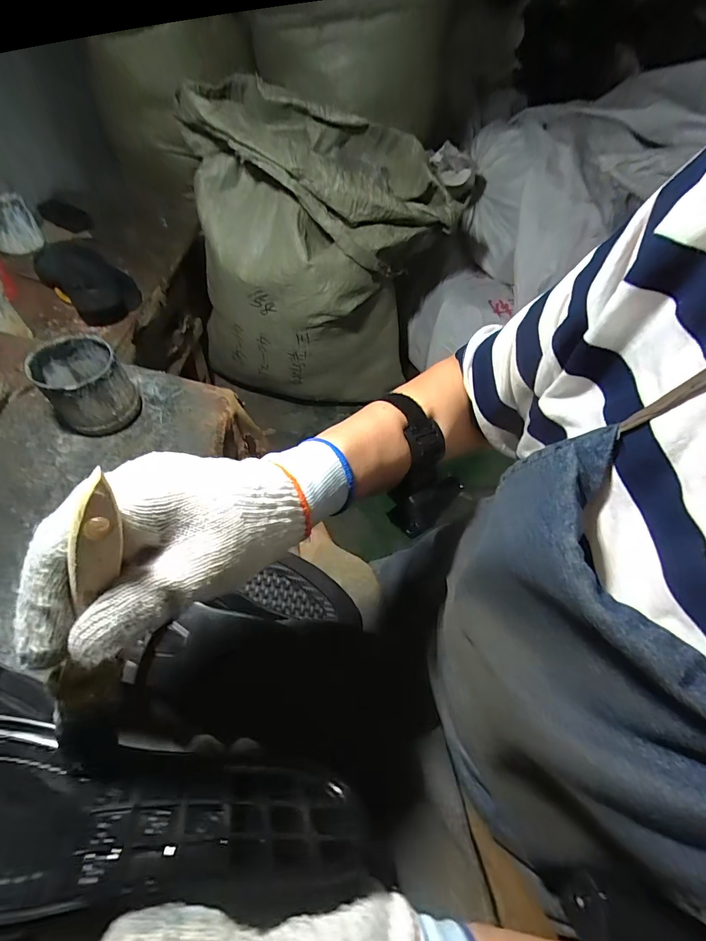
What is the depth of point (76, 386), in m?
0.452
